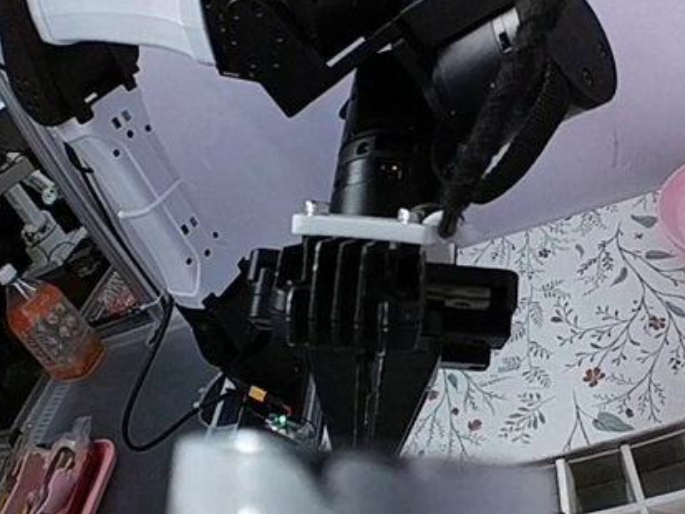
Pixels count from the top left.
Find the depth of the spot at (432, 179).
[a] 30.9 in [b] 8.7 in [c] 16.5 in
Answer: b
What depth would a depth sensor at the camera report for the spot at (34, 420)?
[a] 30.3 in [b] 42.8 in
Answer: a
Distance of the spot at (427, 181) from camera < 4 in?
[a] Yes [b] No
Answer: b
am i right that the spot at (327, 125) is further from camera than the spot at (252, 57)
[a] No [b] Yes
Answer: b
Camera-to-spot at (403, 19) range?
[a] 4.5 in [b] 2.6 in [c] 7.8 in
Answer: c
